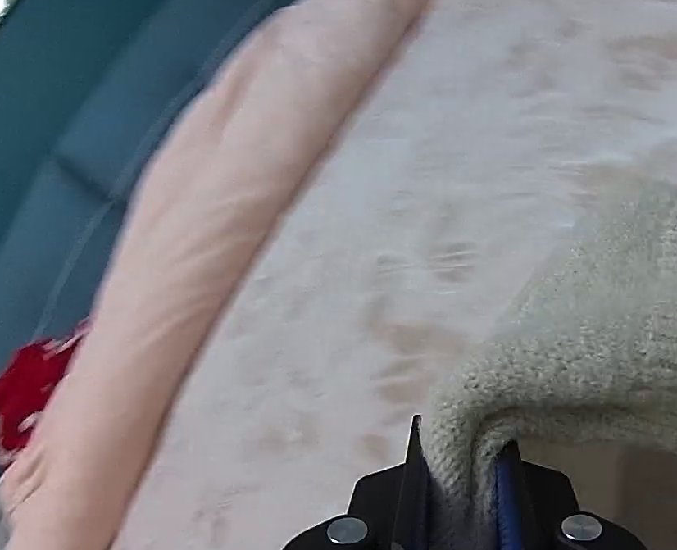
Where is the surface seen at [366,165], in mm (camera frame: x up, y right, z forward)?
(146, 35, 675)

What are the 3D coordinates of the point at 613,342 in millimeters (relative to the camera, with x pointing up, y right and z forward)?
(-13, 53, 89)

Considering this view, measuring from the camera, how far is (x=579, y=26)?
42.4 centimetres

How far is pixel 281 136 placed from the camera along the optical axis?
36.06 inches

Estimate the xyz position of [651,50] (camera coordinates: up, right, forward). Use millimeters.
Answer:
(179, 226, 306)

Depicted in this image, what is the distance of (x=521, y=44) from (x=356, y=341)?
378 mm

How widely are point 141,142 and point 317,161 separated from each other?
2.931ft

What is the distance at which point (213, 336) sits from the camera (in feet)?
2.690

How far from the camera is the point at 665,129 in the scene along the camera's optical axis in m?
0.253

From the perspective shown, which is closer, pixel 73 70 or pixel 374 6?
pixel 374 6

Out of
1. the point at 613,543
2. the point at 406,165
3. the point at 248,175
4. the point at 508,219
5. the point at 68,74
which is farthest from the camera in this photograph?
the point at 68,74

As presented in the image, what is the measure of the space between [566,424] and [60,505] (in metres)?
0.951

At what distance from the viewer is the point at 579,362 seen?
0.296ft

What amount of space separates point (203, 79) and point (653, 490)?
1656mm

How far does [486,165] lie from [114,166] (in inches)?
57.05

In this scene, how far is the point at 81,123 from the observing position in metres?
1.511

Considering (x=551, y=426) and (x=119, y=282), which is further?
(x=119, y=282)

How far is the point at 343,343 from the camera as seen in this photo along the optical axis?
1.417ft

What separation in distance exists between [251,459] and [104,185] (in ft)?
4.518

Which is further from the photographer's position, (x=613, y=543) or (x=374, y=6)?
(x=374, y=6)

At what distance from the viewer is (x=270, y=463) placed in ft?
1.378

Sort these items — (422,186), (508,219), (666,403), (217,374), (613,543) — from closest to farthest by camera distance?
(613,543) → (666,403) → (508,219) → (422,186) → (217,374)

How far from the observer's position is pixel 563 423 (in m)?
0.097
